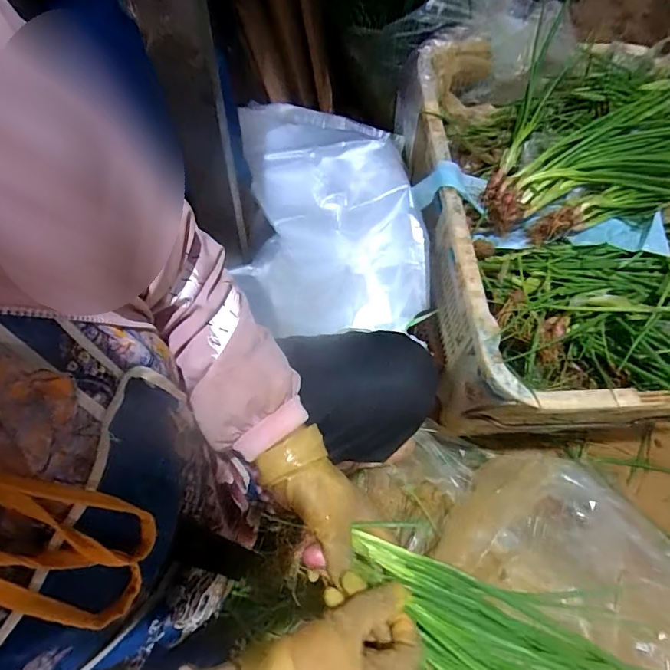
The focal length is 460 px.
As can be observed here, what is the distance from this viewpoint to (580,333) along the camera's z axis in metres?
0.626

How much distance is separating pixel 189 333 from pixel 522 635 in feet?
1.121

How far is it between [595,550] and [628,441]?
0.228 meters

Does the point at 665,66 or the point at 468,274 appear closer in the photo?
the point at 468,274

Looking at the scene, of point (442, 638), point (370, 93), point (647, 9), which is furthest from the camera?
point (647, 9)

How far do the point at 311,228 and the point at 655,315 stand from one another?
1.663 ft

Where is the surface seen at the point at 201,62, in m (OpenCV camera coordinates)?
(-0.115, -0.236, 0.399)

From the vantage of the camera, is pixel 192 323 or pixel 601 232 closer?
pixel 192 323

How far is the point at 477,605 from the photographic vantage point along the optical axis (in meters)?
0.353

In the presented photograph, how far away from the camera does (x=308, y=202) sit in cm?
77.9

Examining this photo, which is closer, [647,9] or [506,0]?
[506,0]

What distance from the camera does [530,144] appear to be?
2.227 feet

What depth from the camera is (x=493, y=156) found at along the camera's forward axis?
2.394 ft

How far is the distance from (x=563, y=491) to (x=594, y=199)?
18.26 inches

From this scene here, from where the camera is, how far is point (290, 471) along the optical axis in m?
0.372

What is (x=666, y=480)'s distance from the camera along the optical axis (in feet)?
2.871

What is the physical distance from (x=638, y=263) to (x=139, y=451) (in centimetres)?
62.9

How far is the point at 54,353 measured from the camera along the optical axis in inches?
8.54

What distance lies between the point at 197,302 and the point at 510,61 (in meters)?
0.728

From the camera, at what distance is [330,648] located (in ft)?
0.943

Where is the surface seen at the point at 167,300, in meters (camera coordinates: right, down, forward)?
(-0.125, -0.025, 0.344)

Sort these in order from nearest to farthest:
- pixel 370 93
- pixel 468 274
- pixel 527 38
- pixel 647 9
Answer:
1. pixel 468 274
2. pixel 527 38
3. pixel 370 93
4. pixel 647 9

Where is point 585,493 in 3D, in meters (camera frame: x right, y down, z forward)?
(0.416, 0.263, 0.766)
